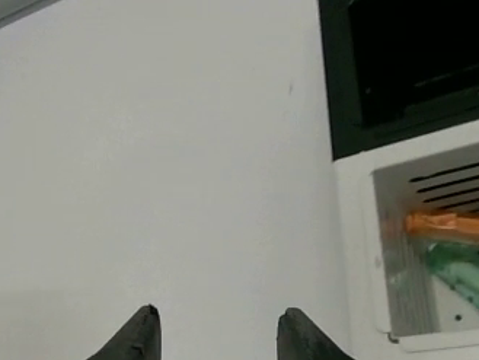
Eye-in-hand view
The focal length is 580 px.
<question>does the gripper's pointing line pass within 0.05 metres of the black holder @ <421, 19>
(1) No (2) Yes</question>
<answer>1</answer>
